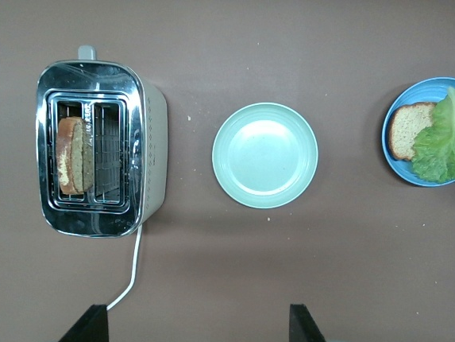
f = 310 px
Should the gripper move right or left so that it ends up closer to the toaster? Left.
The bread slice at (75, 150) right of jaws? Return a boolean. False
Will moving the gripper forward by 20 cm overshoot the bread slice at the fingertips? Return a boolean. False
